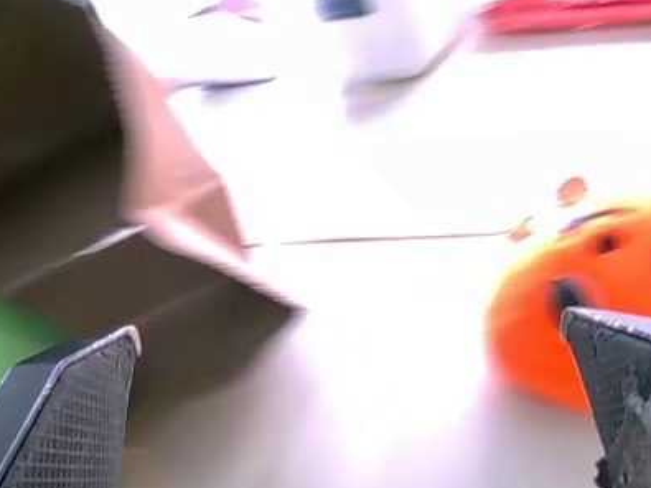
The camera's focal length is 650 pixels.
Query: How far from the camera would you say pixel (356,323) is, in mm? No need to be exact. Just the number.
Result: 270
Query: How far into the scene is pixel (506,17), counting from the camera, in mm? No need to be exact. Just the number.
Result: 420
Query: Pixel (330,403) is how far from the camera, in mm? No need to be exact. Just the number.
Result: 244
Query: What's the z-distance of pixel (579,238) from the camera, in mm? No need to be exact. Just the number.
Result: 205
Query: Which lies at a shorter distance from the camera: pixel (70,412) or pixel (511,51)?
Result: pixel (70,412)
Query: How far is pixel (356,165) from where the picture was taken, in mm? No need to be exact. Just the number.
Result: 365
